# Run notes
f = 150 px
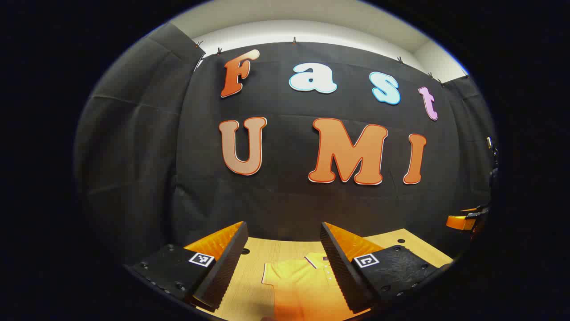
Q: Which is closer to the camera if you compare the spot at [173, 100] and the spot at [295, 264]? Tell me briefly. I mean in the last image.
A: The spot at [295, 264] is nearer.
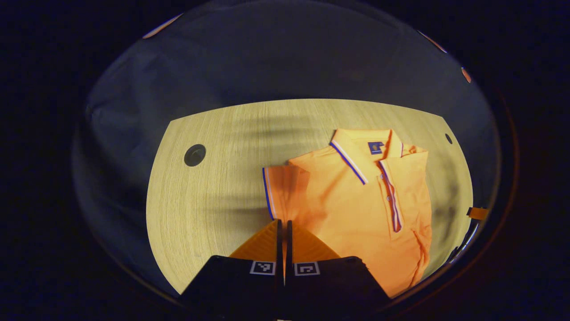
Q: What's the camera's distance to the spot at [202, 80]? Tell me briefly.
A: Depth: 22.0 centimeters.
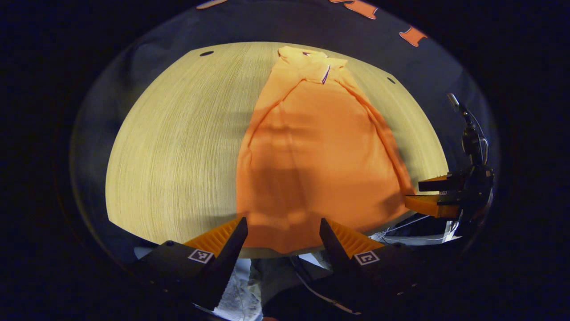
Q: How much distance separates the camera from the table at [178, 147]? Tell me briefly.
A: Roughly 18.9 centimeters.
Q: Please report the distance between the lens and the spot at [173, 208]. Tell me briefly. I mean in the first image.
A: About 57.7 centimeters from the camera.
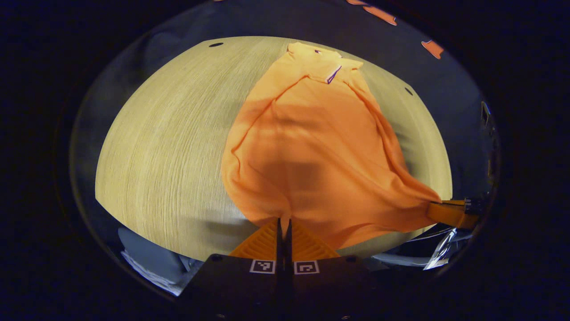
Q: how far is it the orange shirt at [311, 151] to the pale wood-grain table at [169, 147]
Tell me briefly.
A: It comes to 21.2 centimeters.
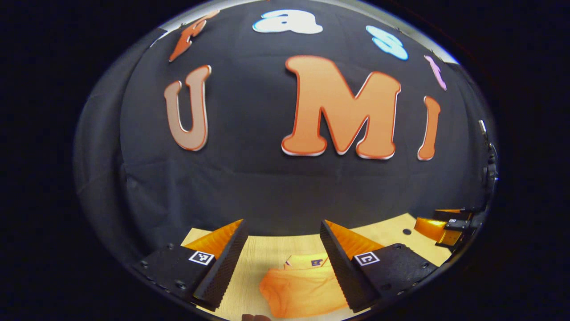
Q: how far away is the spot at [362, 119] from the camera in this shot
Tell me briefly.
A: It's roughly 32.2 centimeters from the lens.
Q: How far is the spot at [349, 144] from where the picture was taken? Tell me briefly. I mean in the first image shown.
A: 58.3 centimeters from the camera.
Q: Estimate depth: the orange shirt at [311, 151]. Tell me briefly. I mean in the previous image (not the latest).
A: It's about 18.6 centimeters away.
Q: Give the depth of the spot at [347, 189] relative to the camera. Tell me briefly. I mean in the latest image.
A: 42.1 centimeters from the camera.
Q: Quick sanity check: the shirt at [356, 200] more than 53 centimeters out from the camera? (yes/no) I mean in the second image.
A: no
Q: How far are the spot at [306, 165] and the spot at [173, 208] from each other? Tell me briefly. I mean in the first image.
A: ~77.6 centimeters
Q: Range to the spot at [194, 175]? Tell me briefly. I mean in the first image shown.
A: 65.4 centimeters.
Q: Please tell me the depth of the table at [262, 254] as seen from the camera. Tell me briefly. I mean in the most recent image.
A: It's roughly 42.3 centimeters from the lens.
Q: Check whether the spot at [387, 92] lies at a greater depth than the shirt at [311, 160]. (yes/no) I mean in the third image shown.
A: yes
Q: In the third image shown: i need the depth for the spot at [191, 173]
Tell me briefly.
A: Approximately 18.0 centimeters.
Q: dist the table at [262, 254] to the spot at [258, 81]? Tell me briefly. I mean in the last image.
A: Roughly 62.8 centimeters in a straight line.
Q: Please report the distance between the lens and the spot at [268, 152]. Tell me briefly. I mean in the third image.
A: It's 20.5 centimeters away.
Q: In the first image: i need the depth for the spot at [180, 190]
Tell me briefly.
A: Roughly 62.6 centimeters from the viewpoint.
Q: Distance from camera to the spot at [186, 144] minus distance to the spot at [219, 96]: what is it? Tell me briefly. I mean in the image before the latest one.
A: Something like -3.5 centimeters.
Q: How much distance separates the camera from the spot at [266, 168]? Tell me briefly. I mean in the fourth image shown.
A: It's about 17.3 centimeters away.
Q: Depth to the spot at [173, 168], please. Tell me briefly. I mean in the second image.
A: Close to 26.4 centimeters.
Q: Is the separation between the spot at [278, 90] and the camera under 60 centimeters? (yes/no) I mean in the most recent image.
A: yes
